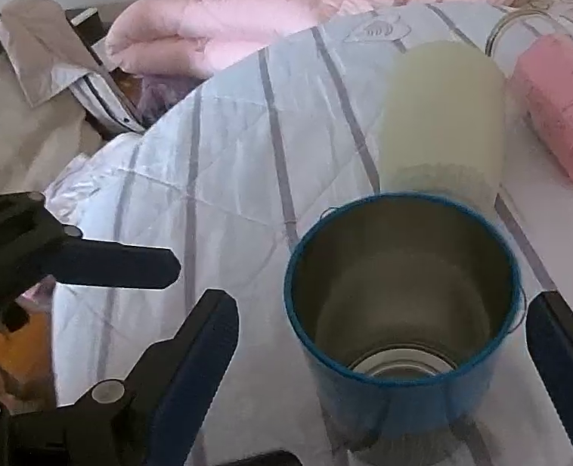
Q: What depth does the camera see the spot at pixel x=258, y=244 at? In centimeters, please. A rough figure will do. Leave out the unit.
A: 28
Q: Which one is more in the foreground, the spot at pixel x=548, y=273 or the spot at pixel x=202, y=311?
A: spot at pixel x=202, y=311
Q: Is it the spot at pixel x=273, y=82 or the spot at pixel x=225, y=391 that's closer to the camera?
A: spot at pixel x=225, y=391
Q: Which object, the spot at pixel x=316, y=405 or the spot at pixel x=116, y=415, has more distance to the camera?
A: spot at pixel x=316, y=405
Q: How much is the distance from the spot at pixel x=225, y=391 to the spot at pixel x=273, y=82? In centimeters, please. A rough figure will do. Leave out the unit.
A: 27
